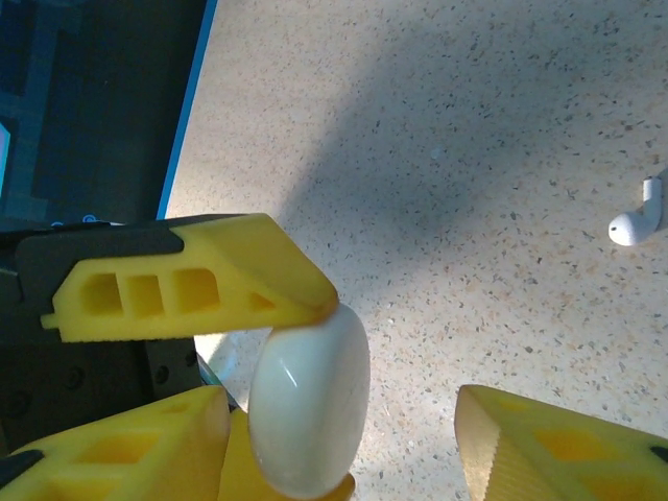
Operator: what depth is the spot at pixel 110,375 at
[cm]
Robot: Close to 12.9 centimeters.
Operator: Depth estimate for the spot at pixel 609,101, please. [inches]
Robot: Roughly 8.0 inches from the viewpoint.
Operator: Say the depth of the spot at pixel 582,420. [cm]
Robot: Approximately 7.1 centimeters.
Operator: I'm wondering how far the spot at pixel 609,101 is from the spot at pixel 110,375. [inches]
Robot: They're about 9.9 inches apart.
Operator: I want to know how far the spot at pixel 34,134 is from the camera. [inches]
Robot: That's 21.8 inches.
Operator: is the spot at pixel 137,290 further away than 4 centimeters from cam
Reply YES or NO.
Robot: YES
